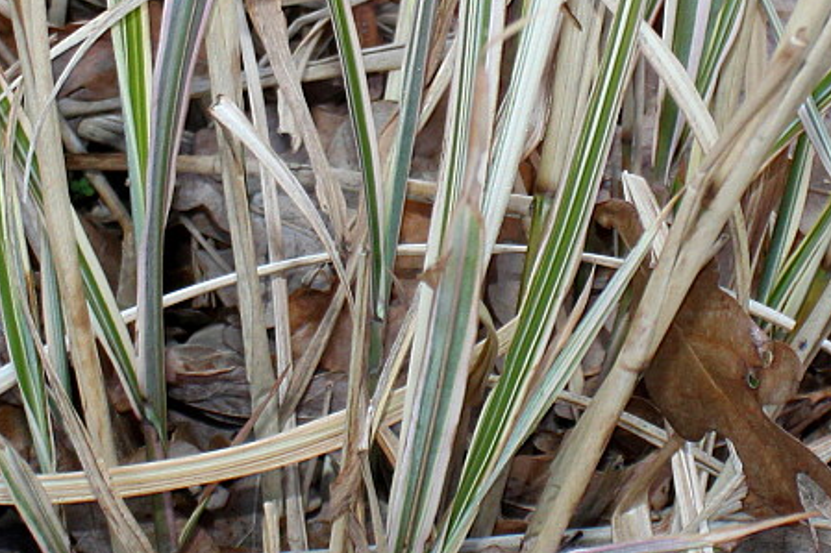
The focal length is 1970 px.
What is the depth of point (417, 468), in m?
0.500
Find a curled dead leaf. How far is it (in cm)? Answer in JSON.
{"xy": [731, 394], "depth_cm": 49.3}
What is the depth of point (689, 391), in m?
0.501
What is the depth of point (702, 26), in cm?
51.4
